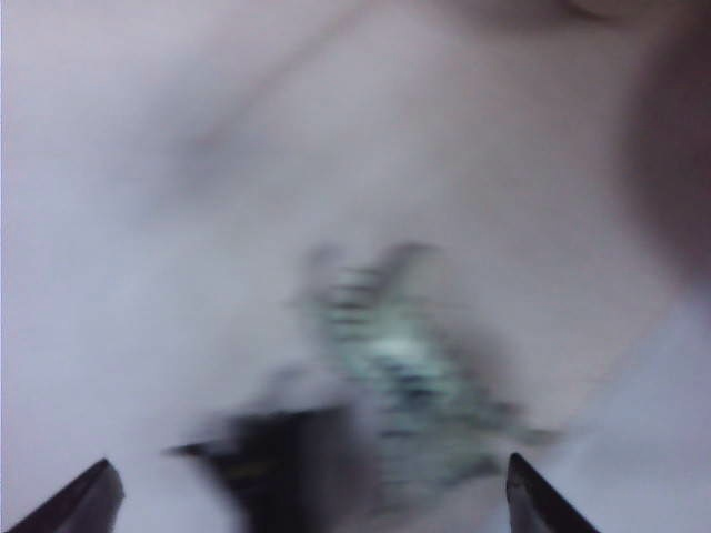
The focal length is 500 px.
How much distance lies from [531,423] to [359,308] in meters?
0.050

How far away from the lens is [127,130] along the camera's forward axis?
0.443ft

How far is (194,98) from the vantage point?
5.29 inches

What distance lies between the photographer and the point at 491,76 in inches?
5.07

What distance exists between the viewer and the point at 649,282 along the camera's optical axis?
0.402ft

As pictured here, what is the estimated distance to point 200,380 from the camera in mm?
129

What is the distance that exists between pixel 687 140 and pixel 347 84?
0.085 m

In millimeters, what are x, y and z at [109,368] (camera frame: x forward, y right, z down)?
(130, -65, 27)

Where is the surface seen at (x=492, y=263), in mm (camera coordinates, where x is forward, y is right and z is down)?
(125, 32, 0)

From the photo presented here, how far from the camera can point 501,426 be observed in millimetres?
122

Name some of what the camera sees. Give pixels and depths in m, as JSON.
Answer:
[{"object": "small grey-white striped doll", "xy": [406, 372], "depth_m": 0.124}]

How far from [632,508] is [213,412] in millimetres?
103

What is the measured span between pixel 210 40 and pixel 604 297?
0.396 feet

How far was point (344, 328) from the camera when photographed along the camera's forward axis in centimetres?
12.7

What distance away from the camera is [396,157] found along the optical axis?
0.424 feet
